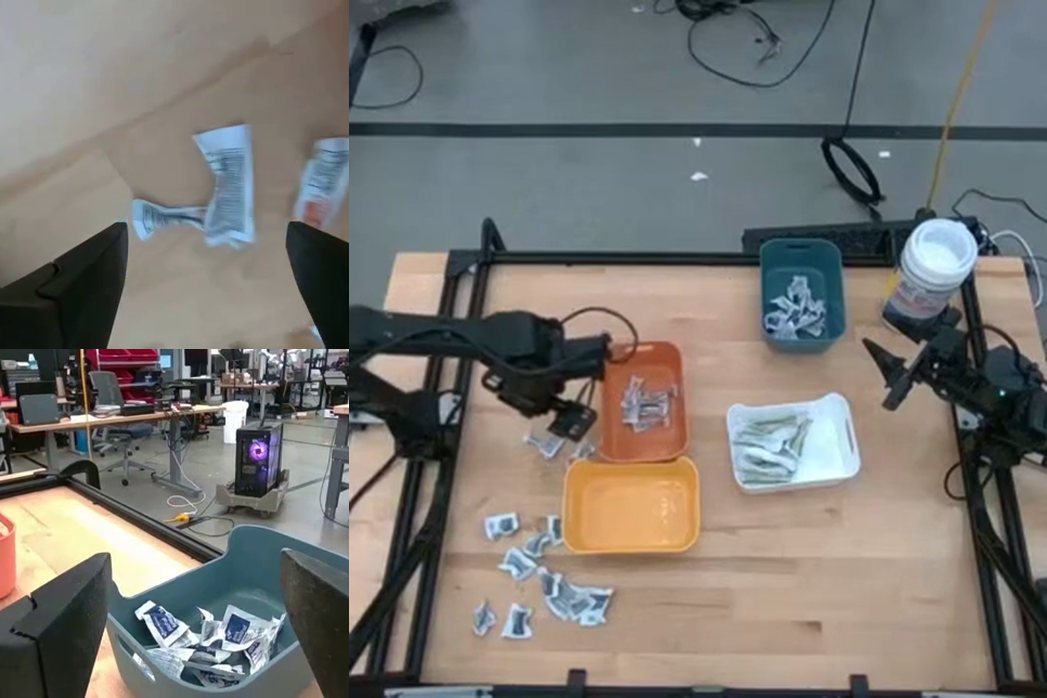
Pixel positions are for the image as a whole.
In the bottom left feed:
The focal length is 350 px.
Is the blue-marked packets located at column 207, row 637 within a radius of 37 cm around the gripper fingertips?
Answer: Yes
